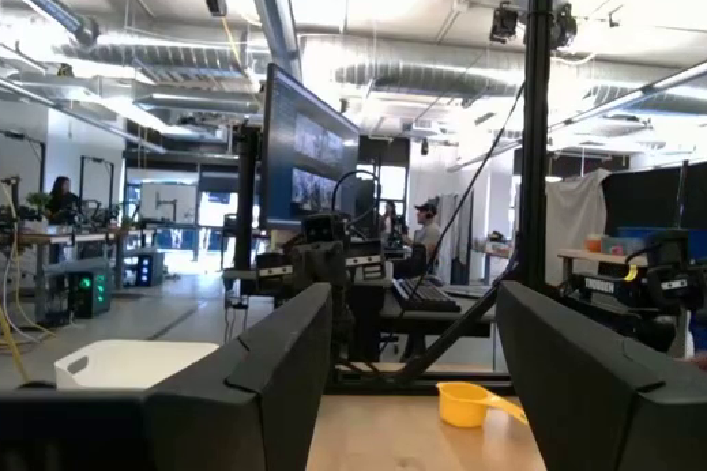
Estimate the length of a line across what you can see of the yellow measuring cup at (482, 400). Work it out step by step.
Physical size ≈ 5.4 cm
Endpoints: (482, 387), (482, 424)
Size in pixels = 424 - 387 = 37 px
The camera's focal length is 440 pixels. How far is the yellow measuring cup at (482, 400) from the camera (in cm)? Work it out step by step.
Depth = focal length · physical size / size in pixels = 440 · 5.4 / 37 = 64.2 cm
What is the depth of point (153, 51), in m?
3.912
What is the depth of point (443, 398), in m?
0.678
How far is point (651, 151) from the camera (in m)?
5.293
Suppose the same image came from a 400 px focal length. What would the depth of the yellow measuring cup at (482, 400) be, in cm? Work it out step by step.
Depth = focal length · physical size / size in pixels = 400 · 5.4 / 37 = 58.4 cm
